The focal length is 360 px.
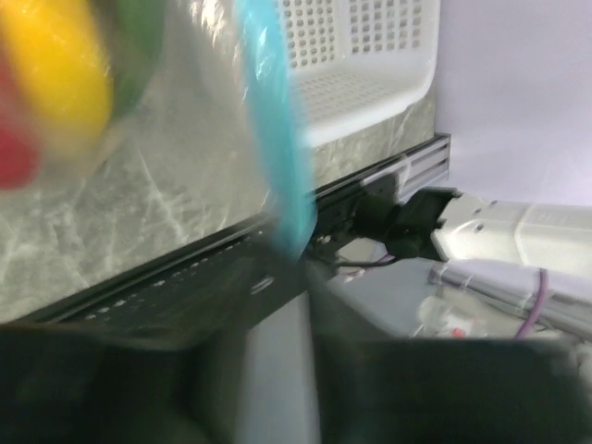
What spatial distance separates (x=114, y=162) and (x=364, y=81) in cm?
26.6

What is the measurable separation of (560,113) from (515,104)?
0.212 ft

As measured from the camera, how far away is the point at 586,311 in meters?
0.622

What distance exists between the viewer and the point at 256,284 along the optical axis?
426 mm

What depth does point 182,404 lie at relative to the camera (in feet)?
0.229

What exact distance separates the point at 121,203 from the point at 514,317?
2.319ft

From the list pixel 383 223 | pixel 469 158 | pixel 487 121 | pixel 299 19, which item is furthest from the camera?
pixel 469 158

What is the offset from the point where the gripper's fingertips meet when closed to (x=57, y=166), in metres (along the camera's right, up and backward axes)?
(-0.167, 0.060, -0.112)

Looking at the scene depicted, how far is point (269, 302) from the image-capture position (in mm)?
449

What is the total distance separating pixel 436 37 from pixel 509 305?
542mm

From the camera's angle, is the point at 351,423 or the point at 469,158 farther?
the point at 469,158

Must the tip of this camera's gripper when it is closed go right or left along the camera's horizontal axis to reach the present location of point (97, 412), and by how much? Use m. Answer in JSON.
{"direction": "left", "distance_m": 0.020}

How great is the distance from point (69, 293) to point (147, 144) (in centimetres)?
13.6

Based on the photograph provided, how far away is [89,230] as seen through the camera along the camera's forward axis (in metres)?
0.288

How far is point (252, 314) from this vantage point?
0.433 meters

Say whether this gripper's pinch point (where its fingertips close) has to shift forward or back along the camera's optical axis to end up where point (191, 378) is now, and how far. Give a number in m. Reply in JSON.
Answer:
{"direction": "back", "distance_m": 0.074}

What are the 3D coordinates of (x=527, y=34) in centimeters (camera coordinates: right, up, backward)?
(35.5, 28.9, -54.5)

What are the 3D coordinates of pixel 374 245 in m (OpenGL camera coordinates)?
(0.124, -0.033, -0.565)

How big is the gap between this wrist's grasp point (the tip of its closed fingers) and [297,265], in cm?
32.0

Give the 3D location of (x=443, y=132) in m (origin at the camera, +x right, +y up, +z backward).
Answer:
(0.288, 0.177, -0.697)

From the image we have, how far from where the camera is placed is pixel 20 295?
0.266m

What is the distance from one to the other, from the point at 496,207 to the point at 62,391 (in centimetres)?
40.8

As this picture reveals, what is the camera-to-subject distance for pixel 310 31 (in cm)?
38.8

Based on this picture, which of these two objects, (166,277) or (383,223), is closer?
(166,277)

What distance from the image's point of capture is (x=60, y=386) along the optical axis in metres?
0.039

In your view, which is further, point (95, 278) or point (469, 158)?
point (469, 158)

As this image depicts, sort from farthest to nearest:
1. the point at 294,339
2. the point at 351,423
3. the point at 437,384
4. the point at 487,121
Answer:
1. the point at 487,121
2. the point at 294,339
3. the point at 351,423
4. the point at 437,384
